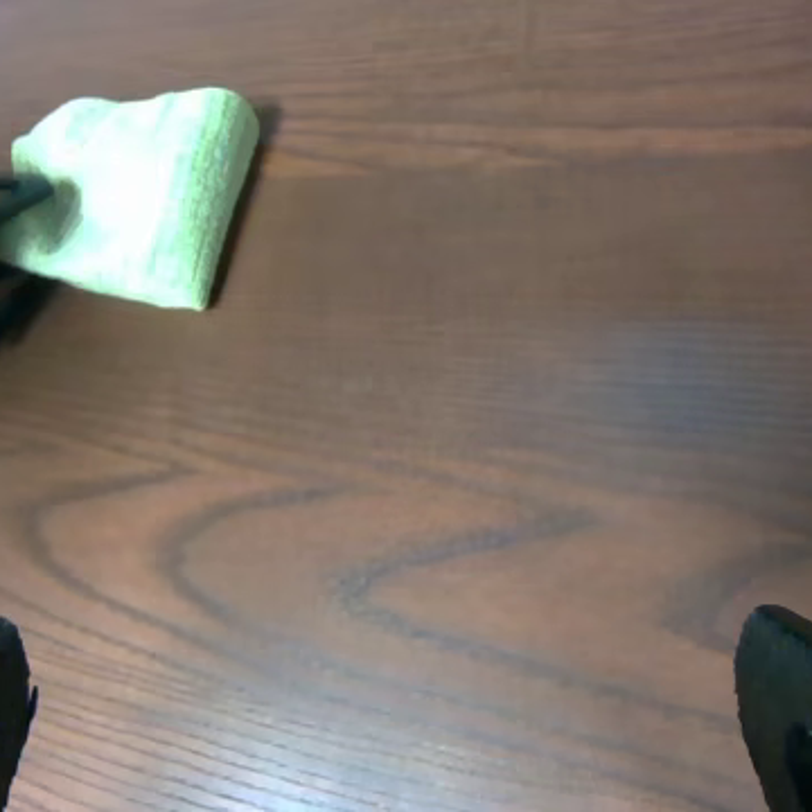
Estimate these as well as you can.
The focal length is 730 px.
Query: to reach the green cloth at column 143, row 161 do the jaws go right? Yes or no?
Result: no
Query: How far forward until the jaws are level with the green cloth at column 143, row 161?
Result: 35.5 centimeters along the approach axis.
